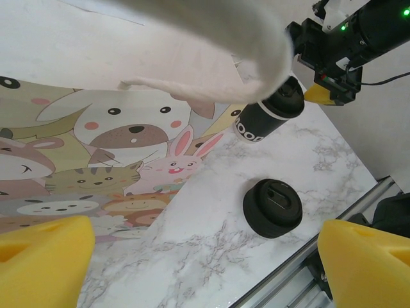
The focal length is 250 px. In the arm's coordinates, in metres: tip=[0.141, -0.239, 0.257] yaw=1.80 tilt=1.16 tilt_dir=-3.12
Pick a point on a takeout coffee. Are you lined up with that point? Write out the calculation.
Takeout coffee: pixel (272, 112)
Going straight down, the gripper lands at: (115, 290)
Gap right in the picture: about 0.177 m
Gap up in the picture: about 0.251 m
Picture right, in the arm's axes = (cos(yaw), sin(yaw)) = (cos(1.80), sin(1.80)) = (-0.227, 0.974)
Picture up, in the arm's axes = (-sin(yaw), cos(yaw)) = (-0.974, -0.227)
Move = gap right * picture right + gap up * picture up = 0.177 * (-0.227, 0.974) + 0.251 * (-0.974, -0.227) = (-0.285, 0.115) m
Goal = tip + move = (0.141, -0.239) + (-0.285, 0.115) = (-0.144, -0.124) m
Length of the move = sqrt((-0.285)^2 + 0.115^2) = 0.307 m
Lined up (within 0.02 m)? 0.307 >= 0.02, so no
